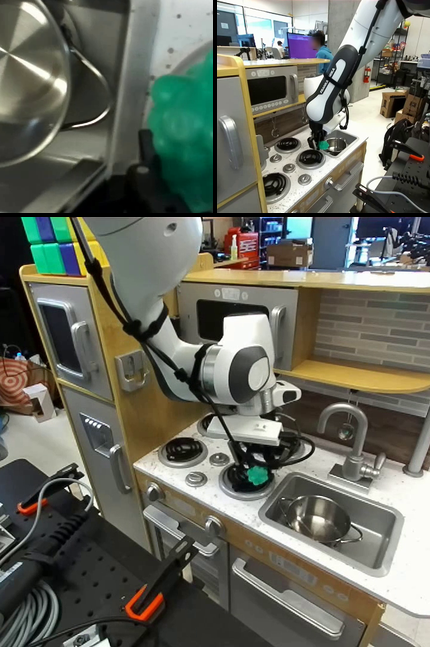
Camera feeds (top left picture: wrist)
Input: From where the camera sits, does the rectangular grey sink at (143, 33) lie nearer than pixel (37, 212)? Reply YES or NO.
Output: NO
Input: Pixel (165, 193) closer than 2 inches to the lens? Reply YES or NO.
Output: NO
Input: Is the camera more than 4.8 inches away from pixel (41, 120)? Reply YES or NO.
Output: YES
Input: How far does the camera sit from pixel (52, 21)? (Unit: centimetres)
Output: 20
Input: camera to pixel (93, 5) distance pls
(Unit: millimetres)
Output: 247
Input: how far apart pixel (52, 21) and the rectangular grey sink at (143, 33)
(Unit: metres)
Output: 0.05
